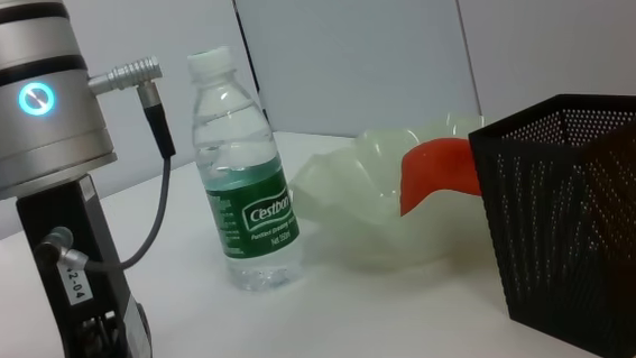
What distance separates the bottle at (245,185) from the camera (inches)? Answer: 18.8 in
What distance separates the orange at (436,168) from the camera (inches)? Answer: 18.6 in
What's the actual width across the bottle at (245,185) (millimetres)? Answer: 58 mm
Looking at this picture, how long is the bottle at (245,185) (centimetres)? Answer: 17.6 cm
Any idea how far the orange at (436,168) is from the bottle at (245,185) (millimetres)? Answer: 134 mm
